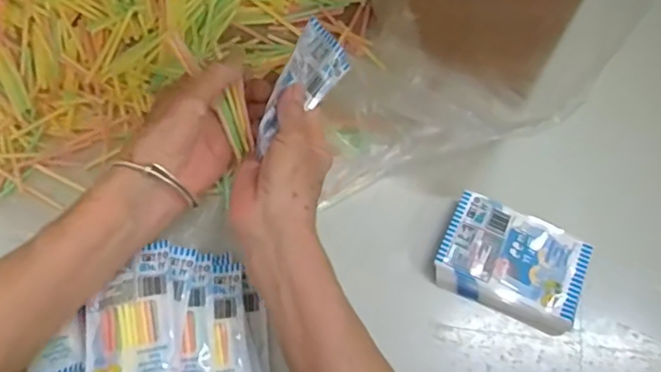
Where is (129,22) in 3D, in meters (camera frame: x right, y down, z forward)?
(-0.177, -0.144, 0.498)

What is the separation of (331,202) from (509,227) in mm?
143

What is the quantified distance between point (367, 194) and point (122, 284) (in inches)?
8.03

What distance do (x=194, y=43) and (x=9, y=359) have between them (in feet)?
0.949

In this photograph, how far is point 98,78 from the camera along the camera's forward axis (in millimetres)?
492

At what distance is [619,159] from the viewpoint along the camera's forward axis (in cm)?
70.0

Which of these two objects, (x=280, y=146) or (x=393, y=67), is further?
(x=393, y=67)

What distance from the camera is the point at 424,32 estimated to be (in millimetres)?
439

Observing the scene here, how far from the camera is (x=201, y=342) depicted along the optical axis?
40.3 cm

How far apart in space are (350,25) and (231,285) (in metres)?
0.254

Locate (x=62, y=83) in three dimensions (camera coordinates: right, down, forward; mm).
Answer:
(-235, -90, 496)

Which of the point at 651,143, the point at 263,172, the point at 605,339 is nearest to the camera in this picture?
the point at 263,172

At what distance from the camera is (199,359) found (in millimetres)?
398

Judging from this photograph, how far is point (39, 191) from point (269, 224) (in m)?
0.235

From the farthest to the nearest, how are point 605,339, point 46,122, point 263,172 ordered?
point 46,122
point 605,339
point 263,172

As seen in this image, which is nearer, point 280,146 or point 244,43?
point 280,146

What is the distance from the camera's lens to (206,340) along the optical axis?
0.405 meters

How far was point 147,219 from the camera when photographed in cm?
37.8

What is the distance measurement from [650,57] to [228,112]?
19.63 inches

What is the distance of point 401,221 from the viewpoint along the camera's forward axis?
47.6 cm

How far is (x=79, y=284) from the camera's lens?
1.199 ft

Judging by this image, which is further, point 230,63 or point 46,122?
point 46,122

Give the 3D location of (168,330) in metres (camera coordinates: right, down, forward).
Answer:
(-0.112, 0.100, 0.393)
